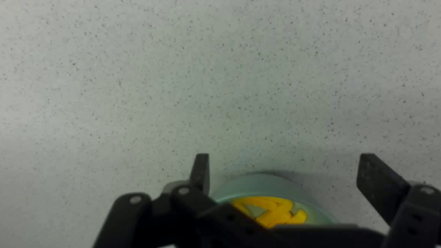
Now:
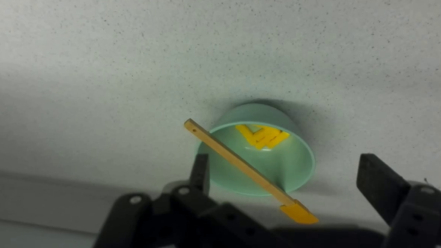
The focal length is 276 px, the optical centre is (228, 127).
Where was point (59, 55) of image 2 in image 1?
[6, 109]
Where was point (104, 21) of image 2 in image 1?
[73, 64]
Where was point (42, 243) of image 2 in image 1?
out of view
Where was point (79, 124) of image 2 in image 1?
[16, 208]
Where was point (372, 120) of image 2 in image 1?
hidden
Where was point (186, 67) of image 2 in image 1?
[171, 126]
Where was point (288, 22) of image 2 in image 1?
[302, 69]
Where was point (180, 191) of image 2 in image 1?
on the gripper
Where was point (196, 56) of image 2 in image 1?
[186, 111]
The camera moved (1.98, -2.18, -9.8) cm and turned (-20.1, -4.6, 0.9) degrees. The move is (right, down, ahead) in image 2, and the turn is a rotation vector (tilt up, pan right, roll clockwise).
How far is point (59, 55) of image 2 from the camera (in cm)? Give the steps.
Match in image 1: (6, 109)
Lens distortion: small
With the camera's turn undone = (6, 109) rotated by (20.1, 4.6, -0.9) degrees = (23, 13)
Parallax in y = 13 - 55 = -42 px
Pixels from centre = 13 - 127 = -114 px
Depth = (focal length · move down - pixels from centre · move ahead) / parallax = (276 · (-2.18) - (-114) · (-9.8)) / (-42) = (-601.68 - 1117.2) / (-42) = -1718.88 / (-42) = 40.9 cm
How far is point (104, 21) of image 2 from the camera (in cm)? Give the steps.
Match in image 1: (73, 64)
Lens distortion: small
With the camera's turn undone = (73, 64) rotated by (20.1, 4.6, -0.9) degrees = (78, -43)
Parallax in y = -43 - 21 = -64 px
Pixels from centre = -43 - 127 = -170 px
Depth = (focal length · move down - pixels from centre · move ahead) / parallax = (276 · (-2.18) - (-170) · (-9.8)) / (-64) = (-601.68 - 1666) / (-64) = -2267.68 / (-64) = 35.4 cm
